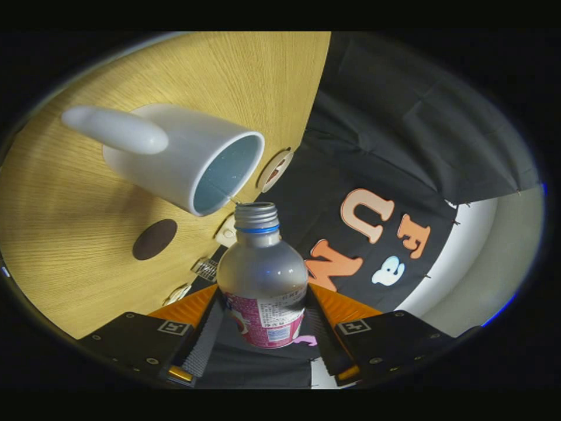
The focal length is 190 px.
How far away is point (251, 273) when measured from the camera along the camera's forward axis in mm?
108

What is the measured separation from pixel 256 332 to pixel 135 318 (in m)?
0.10

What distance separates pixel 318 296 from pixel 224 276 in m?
0.07

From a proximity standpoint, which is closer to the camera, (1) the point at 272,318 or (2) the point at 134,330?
(2) the point at 134,330

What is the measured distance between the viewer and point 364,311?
89 millimetres

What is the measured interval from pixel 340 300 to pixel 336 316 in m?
0.02

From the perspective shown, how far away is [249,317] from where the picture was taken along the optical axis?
11.3 centimetres

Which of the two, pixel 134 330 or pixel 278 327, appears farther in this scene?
pixel 278 327

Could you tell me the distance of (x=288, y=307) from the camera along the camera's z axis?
0.374 ft

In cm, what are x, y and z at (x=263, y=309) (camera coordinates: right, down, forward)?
(-1.0, 7.6, 10.9)

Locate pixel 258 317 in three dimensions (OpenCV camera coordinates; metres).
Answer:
(-0.013, 0.087, 0.112)

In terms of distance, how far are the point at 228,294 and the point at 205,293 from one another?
18 millimetres

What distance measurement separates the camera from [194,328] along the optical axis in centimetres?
6.8

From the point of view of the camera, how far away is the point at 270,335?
0.12 metres

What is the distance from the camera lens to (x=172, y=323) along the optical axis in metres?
0.06

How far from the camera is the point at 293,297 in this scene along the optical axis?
113 millimetres

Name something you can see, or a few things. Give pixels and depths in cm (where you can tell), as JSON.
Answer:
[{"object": "dark round coaster", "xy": [155, 239]}, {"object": "wooden table", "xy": [74, 257]}, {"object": "bottle", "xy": [263, 280], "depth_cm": 10.7}, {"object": "white cup", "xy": [185, 155]}]

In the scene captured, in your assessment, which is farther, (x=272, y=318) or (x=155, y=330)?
(x=272, y=318)
